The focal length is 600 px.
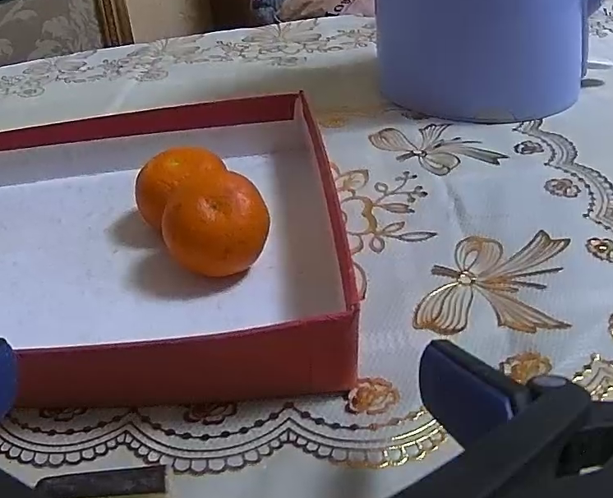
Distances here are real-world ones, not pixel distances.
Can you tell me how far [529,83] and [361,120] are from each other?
0.111 m

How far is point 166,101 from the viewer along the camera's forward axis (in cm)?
44.5

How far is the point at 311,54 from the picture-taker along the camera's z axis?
20.18 inches

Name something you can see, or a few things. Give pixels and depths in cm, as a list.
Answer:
- red tray (154, 373): 18.1 cm

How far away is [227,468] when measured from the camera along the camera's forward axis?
0.175m

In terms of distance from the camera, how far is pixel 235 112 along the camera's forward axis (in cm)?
33.3

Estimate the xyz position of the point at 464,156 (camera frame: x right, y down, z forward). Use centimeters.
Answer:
(8.7, -4.9, 32.6)

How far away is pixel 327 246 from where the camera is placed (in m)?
0.259

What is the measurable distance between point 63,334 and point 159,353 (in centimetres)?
7.4

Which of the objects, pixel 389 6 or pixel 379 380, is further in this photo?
pixel 389 6

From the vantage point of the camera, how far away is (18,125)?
44.4 cm

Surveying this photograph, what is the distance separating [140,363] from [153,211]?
0.107m

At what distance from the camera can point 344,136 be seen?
36.0 cm

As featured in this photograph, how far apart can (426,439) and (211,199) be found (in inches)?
4.77

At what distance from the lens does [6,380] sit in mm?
114

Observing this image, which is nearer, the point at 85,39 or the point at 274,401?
the point at 274,401

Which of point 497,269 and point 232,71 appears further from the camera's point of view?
point 232,71

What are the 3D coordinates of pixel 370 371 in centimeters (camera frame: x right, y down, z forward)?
(2.2, 4.1, 20.5)
